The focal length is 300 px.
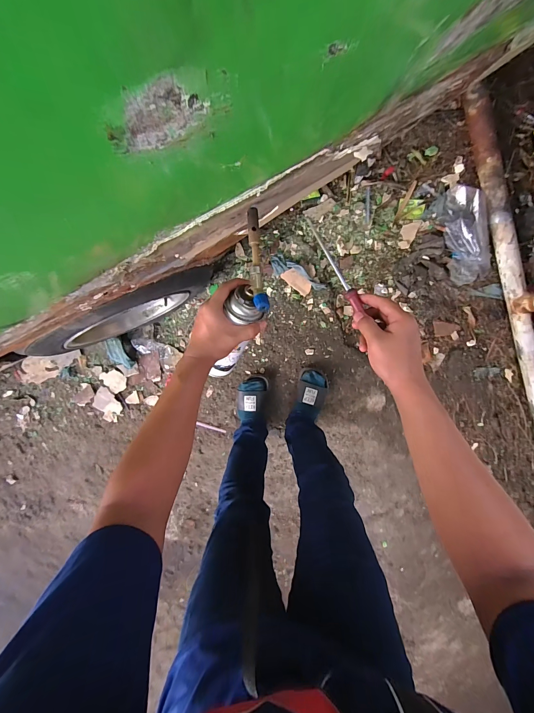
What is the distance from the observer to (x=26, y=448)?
1195mm

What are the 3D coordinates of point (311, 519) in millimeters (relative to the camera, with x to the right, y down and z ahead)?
(95, 345, 633)

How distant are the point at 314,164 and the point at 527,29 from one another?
267 millimetres

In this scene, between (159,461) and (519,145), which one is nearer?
(159,461)

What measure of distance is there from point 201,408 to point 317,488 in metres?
0.60

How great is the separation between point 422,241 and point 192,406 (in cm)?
91.8

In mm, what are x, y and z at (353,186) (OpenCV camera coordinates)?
(274, -541, 950)

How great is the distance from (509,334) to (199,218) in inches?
41.45

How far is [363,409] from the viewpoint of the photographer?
107.7 centimetres

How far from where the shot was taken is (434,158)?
0.90 meters

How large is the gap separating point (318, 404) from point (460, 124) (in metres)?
0.93

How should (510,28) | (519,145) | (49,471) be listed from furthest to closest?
(49,471) → (519,145) → (510,28)

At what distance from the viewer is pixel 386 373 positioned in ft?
1.21

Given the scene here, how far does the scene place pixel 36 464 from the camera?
3.957 feet

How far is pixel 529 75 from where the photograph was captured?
0.82 meters

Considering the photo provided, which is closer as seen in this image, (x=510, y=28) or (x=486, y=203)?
(x=510, y=28)

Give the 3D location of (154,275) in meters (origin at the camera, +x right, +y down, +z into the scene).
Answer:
(-0.209, -0.150, 0.555)

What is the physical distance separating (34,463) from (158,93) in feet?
4.83

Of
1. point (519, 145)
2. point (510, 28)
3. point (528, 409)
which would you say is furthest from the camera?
point (528, 409)

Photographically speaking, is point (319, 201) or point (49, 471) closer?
point (319, 201)

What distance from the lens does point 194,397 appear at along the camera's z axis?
0.43 metres

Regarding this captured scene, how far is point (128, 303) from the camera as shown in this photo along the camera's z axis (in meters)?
0.65

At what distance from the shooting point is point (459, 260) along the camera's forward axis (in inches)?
36.86
